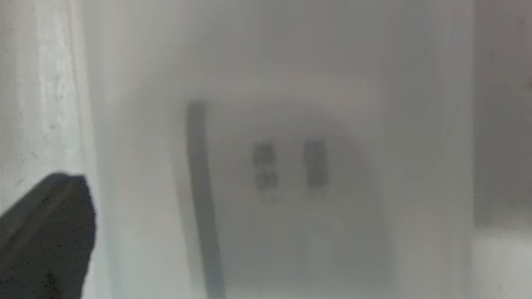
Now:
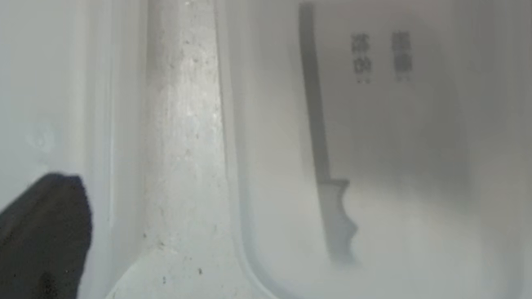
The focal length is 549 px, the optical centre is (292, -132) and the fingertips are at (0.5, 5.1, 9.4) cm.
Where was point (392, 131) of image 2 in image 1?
[302, 250]
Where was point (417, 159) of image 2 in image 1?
[336, 273]
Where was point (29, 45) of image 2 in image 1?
out of view
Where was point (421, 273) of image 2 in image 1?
out of view
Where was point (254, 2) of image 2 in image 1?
[128, 93]
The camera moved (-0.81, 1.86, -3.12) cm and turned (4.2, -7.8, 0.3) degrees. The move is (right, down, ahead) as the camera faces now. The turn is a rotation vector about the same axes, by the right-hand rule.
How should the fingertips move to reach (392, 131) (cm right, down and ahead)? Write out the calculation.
In image 1: (302, 250)
Lens distortion: small
Without the rotation = (302, 250) rotated by (-4.2, 7.8, -0.3) degrees = (382, 318)
Parallax in y = 318 - 131 = 187 px
Pixels from centre = 318 - (-132) = 450 px
Depth = (focal length * move down - pixels from centre * move ahead) / parallax = (549 * 1.86 - 450 * (-3.12)) / 187 = (1021.14 - (-1404)) / 187 = 2425.14 / 187 = 13.0 cm
Right of the camera ≈ 2.3 cm
Down from the camera ≈ 5.7 cm
Offset = (right, down, depth) - fingertips = (2.3, 5.7, 13.0) - (0.5, 5.1, 9.4) = (1.8, 0.6, 3.6) cm
Would closing now pinch that exact spot? no
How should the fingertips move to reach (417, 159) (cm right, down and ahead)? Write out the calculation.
In image 1: (336, 273)
Lens distortion: small
Without the rotation = (336, 273) rotated by (-4.2, 7.8, -0.3) degrees = (420, 348)
Parallax in y = 348 - 159 = 189 px
Pixels from centre = 348 - (-132) = 480 px
Depth = (focal length * move down - pixels from centre * move ahead) / parallax = (549 * 1.86 - 480 * (-3.12)) / 189 = (1021.14 - (-1497.6)) / 189 = 2518.74 / 189 = 13.3 cm
Right of the camera ≈ 3.0 cm
Down from the camera ≈ 6.6 cm
Offset = (right, down, depth) - fingertips = (3.0, 6.6, 13.3) - (0.5, 5.1, 9.4) = (2.5, 1.5, 3.9) cm
Would closing now pinch that exact spot? no
